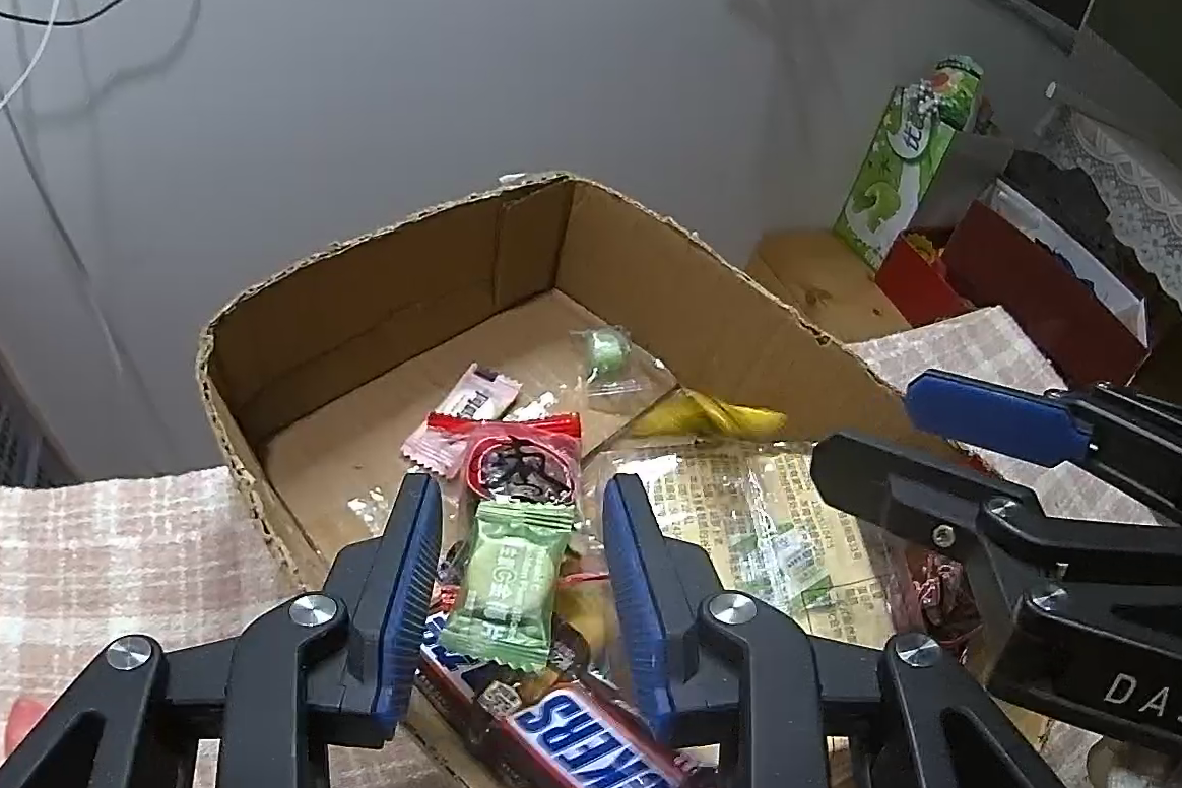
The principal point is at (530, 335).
### How many m is the green candy packet from the camera along each axis? The axes are x right, y down, z forward; give signed x, y, z.
(-0.006, 0.065, 0.130)

